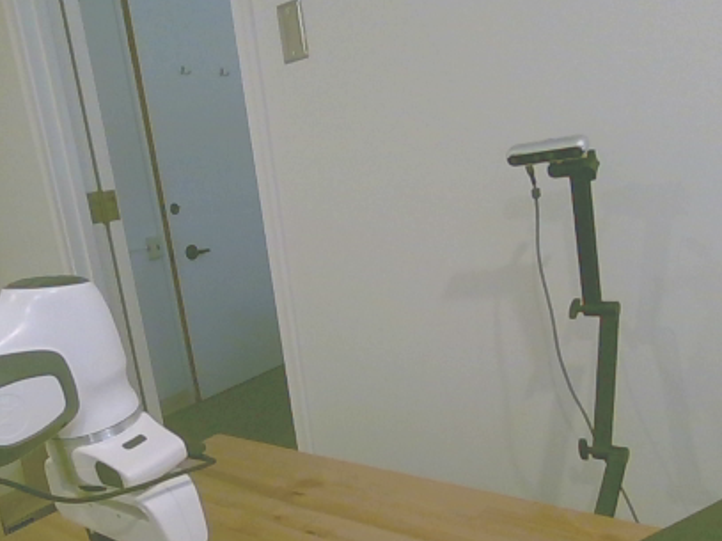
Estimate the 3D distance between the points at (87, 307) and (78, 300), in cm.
1.0
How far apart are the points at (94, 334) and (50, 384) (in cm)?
6.1
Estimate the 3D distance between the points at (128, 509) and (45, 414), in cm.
13.4
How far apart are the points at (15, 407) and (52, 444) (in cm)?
9.3
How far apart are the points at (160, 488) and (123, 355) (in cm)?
12.1
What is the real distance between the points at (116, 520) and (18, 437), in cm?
15.6
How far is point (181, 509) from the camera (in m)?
0.60
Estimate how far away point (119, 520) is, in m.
0.64
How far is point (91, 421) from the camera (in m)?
0.59
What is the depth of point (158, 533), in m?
0.60
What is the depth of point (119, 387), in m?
0.61
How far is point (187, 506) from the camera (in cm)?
60.0
